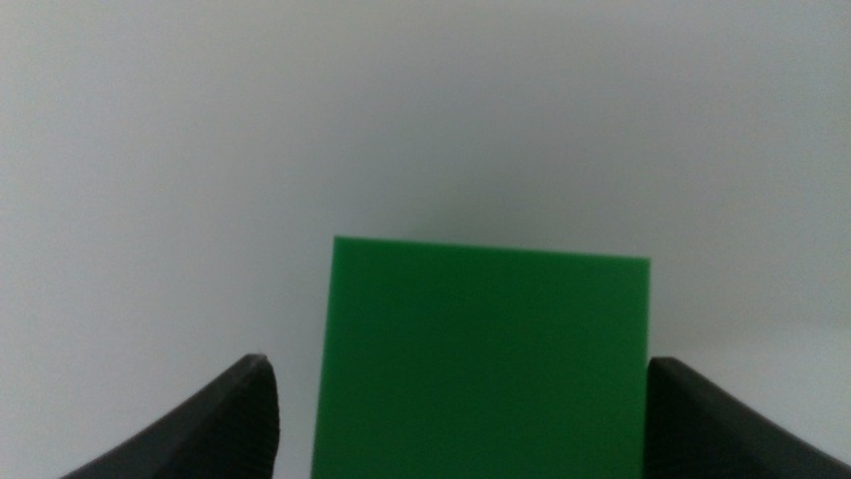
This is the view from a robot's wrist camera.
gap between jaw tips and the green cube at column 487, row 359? 2 centimetres
